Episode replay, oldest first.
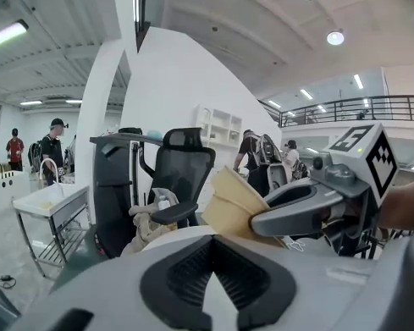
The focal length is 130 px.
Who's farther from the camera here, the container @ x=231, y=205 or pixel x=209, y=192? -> Pixel x=209, y=192
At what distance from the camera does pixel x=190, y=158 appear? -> 0.91 m
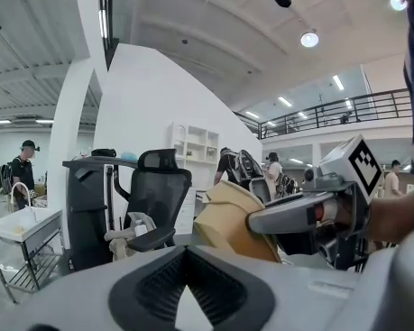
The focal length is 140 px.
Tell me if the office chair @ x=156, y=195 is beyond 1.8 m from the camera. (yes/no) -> No
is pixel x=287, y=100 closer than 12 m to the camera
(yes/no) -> Yes
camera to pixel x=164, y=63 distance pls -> 2.52 m
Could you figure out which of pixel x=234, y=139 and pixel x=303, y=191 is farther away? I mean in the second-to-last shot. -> Pixel x=234, y=139
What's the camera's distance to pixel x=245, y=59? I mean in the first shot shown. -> 4.93 m
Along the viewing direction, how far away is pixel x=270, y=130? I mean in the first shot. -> 3.26 m
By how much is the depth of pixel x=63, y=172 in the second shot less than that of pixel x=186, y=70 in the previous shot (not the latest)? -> 1.33 m
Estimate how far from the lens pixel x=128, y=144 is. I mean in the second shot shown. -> 2.08 m
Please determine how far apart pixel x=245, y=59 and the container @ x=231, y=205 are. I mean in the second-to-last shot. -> 7.15 m
